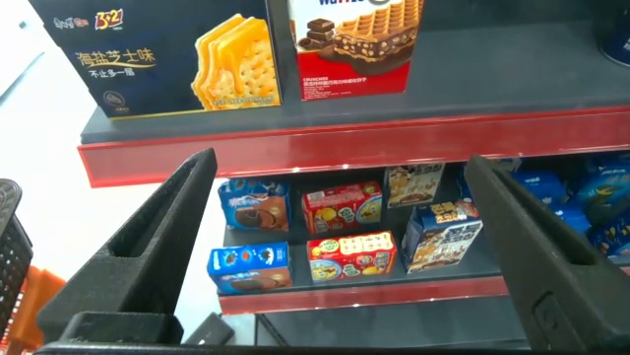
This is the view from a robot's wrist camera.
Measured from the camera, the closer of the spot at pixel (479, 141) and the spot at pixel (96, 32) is the spot at pixel (96, 32).
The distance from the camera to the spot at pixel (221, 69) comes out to 26 cm.
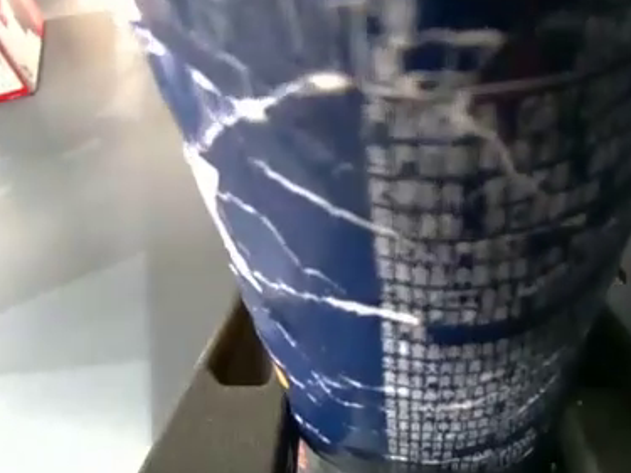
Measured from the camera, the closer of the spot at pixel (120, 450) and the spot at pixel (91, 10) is the spot at pixel (120, 450).
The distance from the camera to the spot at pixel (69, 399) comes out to 19 cm.
